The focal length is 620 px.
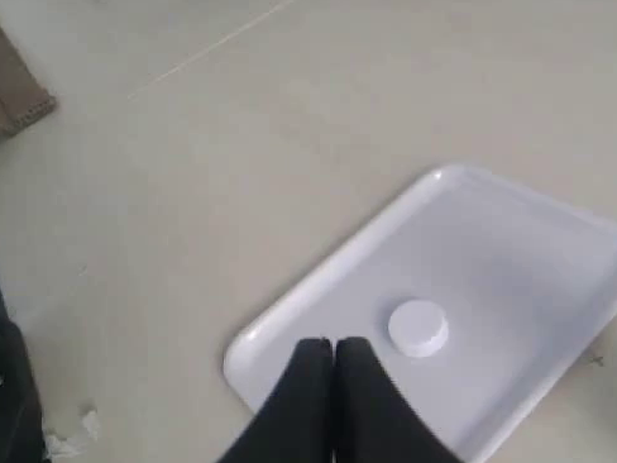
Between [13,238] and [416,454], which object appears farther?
[13,238]

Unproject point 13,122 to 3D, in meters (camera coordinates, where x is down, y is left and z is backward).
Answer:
(-0.157, 0.422, -0.907)

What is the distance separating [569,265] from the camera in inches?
17.60

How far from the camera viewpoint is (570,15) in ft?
2.207

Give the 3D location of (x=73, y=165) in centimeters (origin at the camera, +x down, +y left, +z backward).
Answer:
(-8.4, 29.3, -79.1)

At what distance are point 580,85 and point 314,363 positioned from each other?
57.1 centimetres

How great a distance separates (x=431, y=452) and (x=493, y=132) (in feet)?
1.765

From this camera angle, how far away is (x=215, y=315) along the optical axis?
528 mm

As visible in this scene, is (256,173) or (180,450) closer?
(180,450)

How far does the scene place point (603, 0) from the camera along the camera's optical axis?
0.673 m

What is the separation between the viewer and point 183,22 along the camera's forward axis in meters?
1.022

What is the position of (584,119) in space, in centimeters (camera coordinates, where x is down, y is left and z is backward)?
(-10.0, -24.8, -55.1)

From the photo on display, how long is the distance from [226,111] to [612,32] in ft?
1.440

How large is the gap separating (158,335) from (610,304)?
0.349 m

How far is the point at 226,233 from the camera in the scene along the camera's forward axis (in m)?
0.600

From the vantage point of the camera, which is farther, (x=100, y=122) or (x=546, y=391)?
(x=100, y=122)

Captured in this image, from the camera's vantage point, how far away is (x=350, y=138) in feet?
2.111

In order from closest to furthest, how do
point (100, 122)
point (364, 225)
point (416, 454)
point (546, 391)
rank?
point (416, 454) < point (546, 391) < point (364, 225) < point (100, 122)

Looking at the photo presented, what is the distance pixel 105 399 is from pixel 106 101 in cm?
51.9

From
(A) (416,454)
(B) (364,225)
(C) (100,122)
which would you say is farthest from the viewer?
(C) (100,122)

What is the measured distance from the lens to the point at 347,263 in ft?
1.697

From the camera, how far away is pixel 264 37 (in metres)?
0.881

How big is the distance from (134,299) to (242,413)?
0.179m
